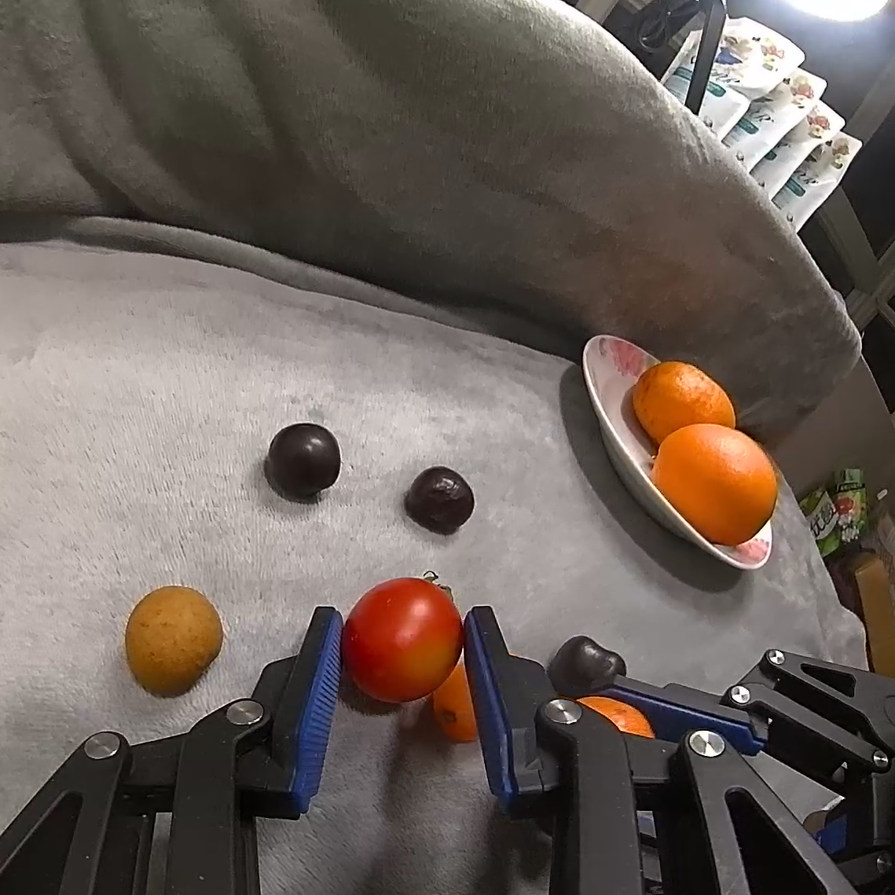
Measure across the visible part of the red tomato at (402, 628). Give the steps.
Real size: about 3.2 cm
Edge pixels: (402, 577), (402, 702)
Apparent size = 702 - 577 = 125 px
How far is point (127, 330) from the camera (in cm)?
16.3
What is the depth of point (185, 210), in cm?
19.1
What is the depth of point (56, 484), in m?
0.120
